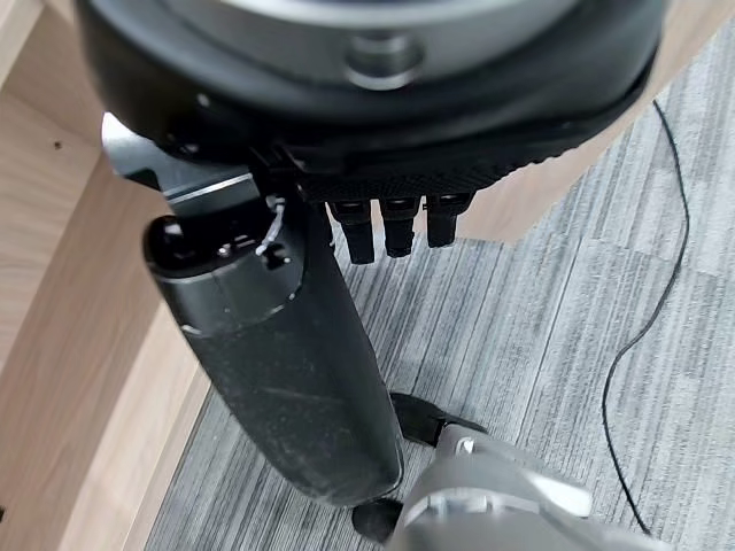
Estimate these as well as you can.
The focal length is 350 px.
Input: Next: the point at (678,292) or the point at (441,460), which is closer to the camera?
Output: The point at (441,460)
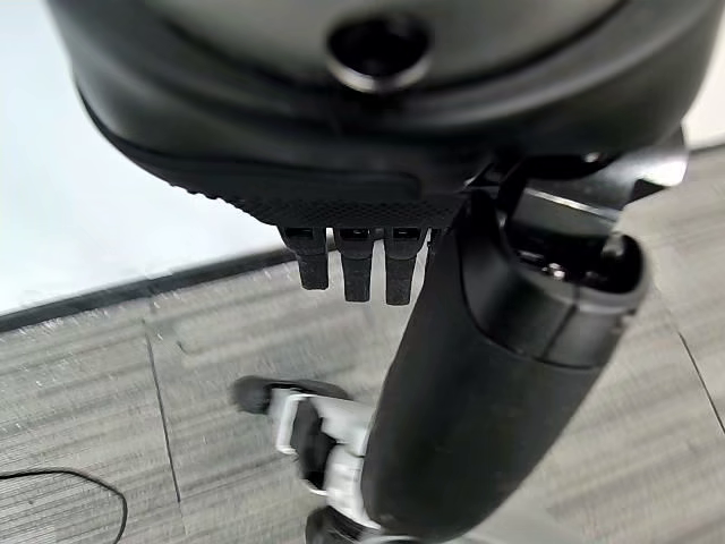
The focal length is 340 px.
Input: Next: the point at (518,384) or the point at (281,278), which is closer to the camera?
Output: The point at (518,384)
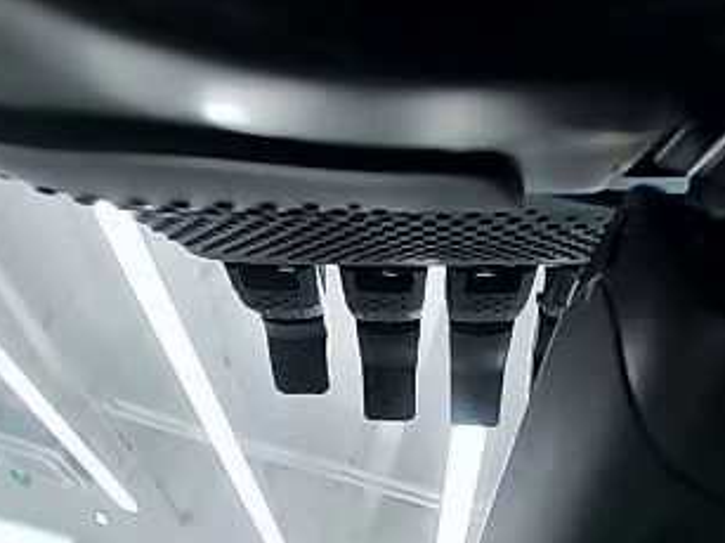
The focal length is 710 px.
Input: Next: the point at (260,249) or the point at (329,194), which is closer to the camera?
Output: The point at (329,194)
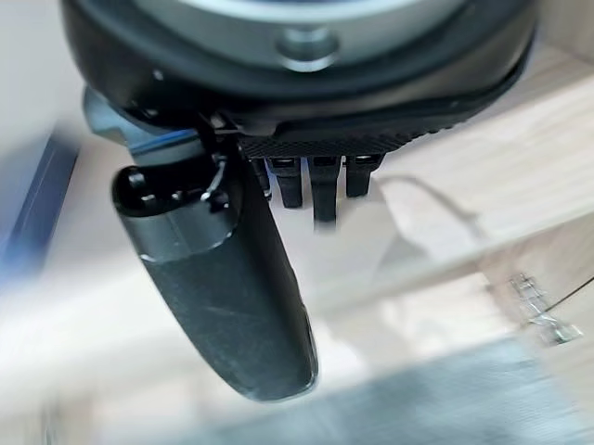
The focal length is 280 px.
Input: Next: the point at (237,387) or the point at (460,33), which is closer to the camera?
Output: The point at (460,33)
